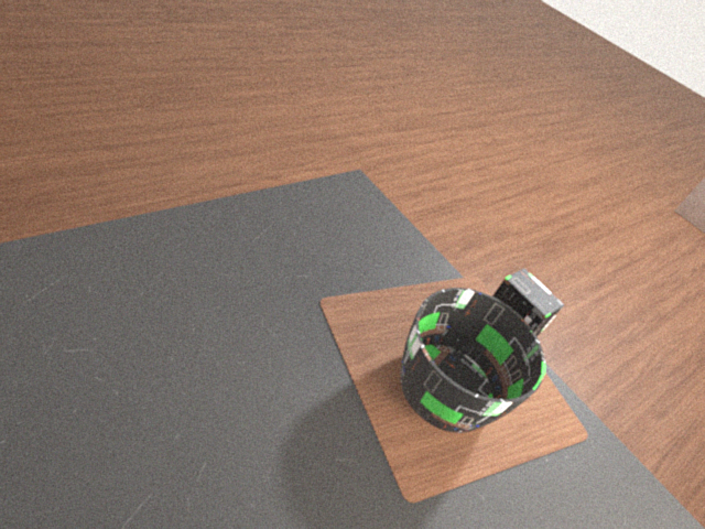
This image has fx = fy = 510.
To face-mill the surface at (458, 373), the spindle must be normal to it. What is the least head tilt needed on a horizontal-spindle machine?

Approx. 90 deg

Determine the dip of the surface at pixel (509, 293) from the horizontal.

Approx. 90 deg

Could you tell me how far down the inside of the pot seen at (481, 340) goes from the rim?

Approx. 0.099 m

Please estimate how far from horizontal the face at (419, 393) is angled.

Approx. 79 deg

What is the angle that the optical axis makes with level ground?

Approx. 43 deg

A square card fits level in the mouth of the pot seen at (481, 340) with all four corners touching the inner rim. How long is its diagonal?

Approx. 0.152 m

